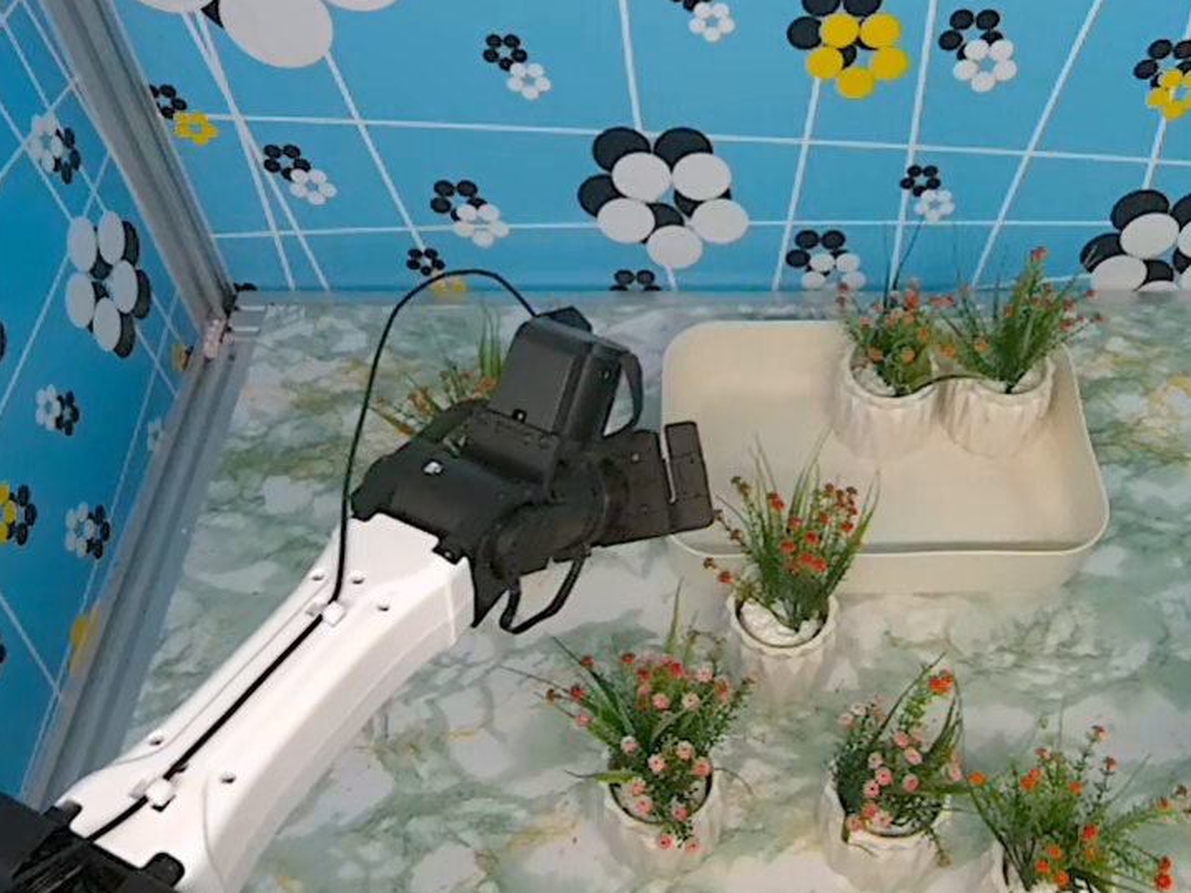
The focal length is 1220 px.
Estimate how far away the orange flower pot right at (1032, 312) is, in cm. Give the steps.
Real span ≈ 10.6 cm
Endpoints: (982, 346), (1082, 277)
Span in pixels = √((1082 - 982)² + (346 - 277)²) = 121 px
Depth = focal length × real span / span in pixels = 1220 × 10.6 / 121 = 106.9 cm
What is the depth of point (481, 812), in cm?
90.6
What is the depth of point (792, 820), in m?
0.90
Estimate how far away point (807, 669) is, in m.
0.92
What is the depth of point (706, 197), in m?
1.19
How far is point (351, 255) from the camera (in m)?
1.23
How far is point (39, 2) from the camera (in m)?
0.96
